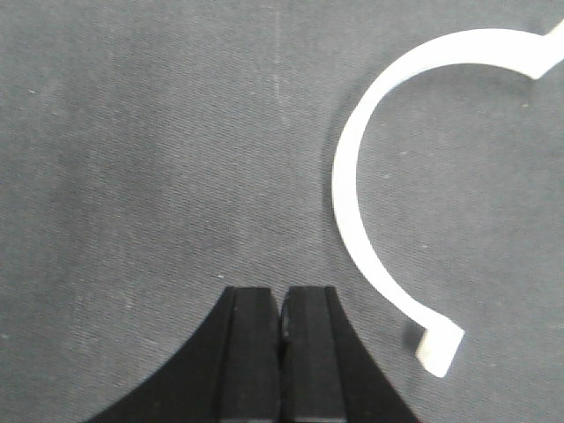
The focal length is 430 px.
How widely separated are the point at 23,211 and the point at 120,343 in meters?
0.080

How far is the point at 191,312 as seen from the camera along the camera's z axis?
21.6 centimetres

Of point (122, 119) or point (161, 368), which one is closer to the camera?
point (161, 368)

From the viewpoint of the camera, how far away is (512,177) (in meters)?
0.234

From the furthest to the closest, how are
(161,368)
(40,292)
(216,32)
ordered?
(216,32)
(40,292)
(161,368)

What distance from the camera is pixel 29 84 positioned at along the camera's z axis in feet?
0.738

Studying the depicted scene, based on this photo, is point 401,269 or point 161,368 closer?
point 161,368

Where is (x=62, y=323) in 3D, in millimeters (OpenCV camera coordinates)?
(-102, 64, 212)

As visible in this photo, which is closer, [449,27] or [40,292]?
[40,292]

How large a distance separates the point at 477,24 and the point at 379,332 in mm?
176

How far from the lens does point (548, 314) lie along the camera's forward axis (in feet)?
0.741

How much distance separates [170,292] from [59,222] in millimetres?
65

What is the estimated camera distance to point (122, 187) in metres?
0.221

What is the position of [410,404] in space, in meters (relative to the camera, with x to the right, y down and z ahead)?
(0.067, 0.104, 0.215)

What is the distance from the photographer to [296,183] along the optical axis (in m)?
0.227

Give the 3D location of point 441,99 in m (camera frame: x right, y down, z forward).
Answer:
(0.092, -0.050, 0.237)

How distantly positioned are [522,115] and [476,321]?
11.3 centimetres

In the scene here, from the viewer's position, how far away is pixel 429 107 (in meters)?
0.236

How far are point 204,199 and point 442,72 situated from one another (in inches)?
5.74

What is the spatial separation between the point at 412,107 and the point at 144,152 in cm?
14.4

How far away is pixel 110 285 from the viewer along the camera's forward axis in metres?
0.216

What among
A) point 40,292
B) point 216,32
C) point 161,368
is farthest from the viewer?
point 216,32

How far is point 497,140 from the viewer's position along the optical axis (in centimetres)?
23.6
